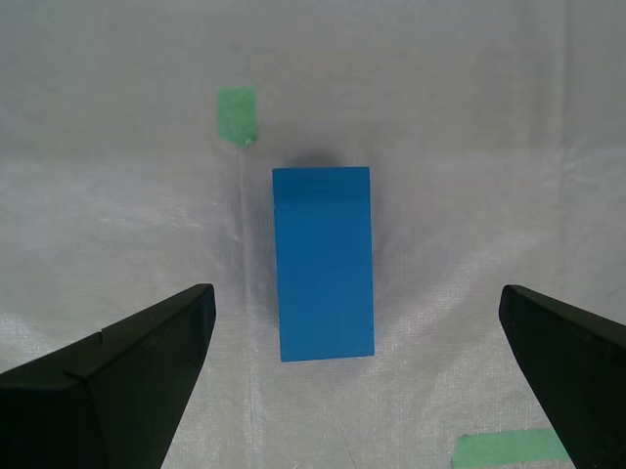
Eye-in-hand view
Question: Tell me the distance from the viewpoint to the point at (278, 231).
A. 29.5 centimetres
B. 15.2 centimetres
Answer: B. 15.2 centimetres

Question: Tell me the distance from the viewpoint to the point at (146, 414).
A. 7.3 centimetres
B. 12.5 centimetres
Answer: A. 7.3 centimetres

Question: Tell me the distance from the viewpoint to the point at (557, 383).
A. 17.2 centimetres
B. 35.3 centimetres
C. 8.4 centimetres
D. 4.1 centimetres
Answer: C. 8.4 centimetres

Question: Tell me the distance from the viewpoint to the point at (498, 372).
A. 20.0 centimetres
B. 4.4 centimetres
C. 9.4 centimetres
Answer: A. 20.0 centimetres

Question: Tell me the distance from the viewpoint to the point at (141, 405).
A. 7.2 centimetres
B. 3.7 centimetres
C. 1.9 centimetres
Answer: A. 7.2 centimetres

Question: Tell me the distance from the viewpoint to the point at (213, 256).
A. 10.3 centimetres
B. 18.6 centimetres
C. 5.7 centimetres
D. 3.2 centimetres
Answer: B. 18.6 centimetres

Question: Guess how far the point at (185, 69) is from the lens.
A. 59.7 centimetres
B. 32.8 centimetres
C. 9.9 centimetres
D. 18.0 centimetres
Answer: D. 18.0 centimetres

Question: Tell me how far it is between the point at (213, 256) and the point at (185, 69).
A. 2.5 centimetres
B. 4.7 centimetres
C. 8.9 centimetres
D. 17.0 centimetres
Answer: C. 8.9 centimetres

